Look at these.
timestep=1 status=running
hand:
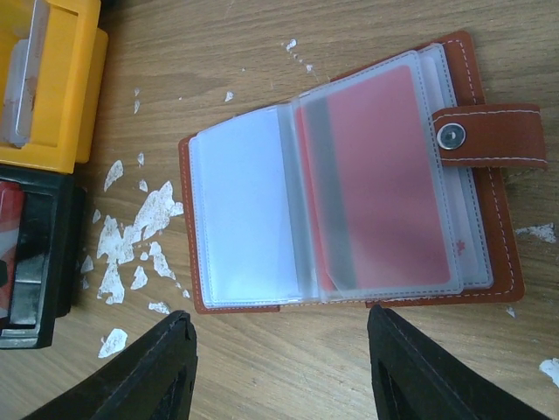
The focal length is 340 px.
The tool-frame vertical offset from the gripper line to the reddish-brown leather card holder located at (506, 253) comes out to 5 mm up.
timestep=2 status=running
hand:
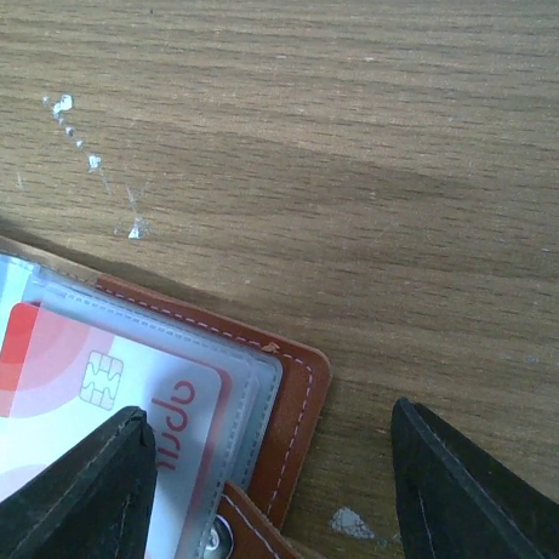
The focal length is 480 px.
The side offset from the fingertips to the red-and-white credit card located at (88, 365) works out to 40 mm to the left.
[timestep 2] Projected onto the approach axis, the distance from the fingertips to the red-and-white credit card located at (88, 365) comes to 12 mm.
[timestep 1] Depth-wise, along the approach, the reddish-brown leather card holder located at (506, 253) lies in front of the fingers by 30 mm.
